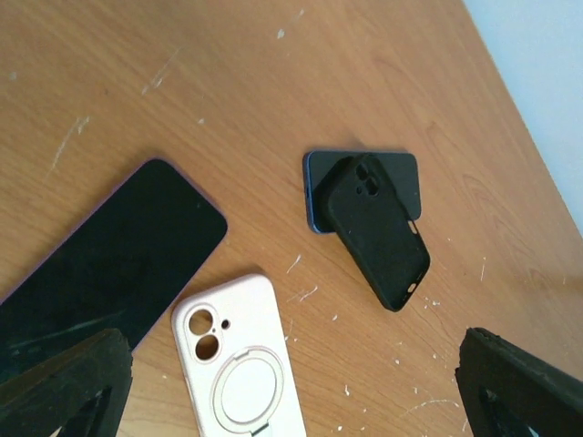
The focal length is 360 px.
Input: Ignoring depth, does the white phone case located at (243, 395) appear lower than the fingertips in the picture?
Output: yes
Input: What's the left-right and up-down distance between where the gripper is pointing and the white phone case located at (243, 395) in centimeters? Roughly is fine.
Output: 3 cm to the left, then 14 cm down
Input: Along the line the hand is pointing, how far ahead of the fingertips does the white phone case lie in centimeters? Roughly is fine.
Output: 10 cm
